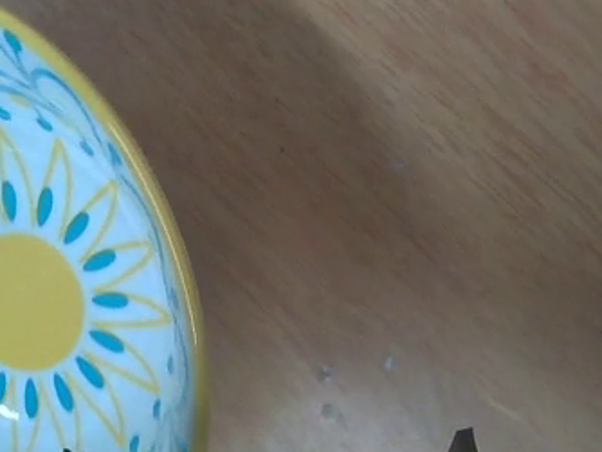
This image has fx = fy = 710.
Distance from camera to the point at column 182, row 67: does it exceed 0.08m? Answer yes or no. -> Yes
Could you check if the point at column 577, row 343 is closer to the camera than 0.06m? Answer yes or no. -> No
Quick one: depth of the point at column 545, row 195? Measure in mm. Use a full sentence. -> The camera sees the point at column 545, row 195 at a depth of 138mm.
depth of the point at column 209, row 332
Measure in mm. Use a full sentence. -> Looking through the camera, the point at column 209, row 332 is about 156mm away.
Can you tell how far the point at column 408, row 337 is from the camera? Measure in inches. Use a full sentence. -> Along the camera's viewing axis, the point at column 408, row 337 is 5.8in out.
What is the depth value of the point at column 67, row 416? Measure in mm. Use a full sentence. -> Looking through the camera, the point at column 67, row 416 is about 153mm away.
